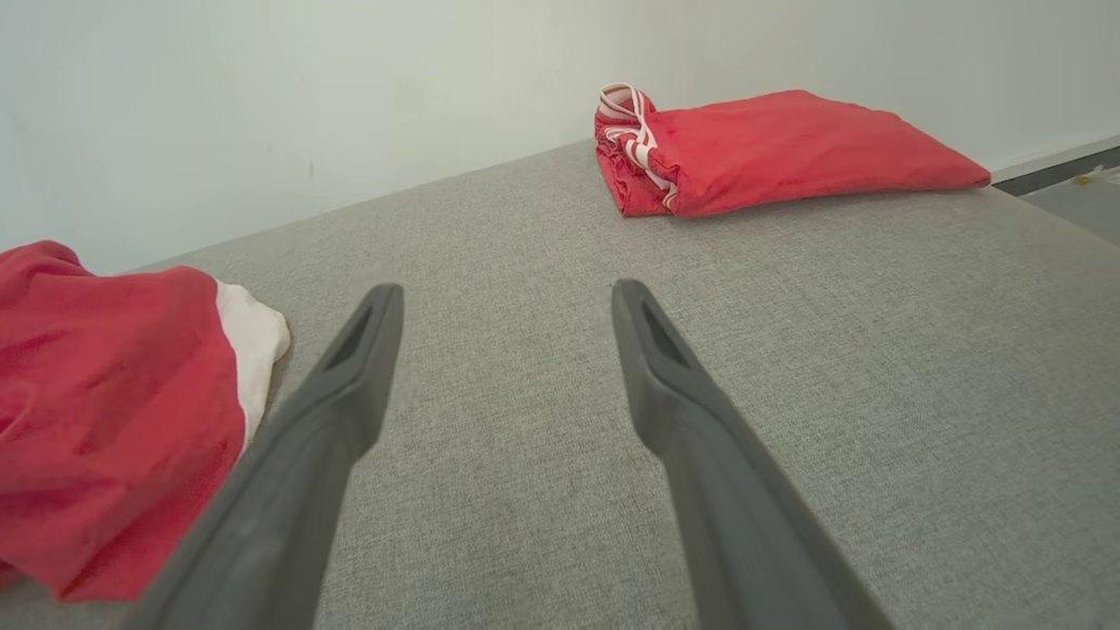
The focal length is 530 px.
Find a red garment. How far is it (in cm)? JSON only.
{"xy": [46, 424], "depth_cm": 17.1}
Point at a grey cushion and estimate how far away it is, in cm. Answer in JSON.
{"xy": [957, 357], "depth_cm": 19.8}
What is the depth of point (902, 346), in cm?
20.8
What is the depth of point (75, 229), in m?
0.592
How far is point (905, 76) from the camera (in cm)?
65.5
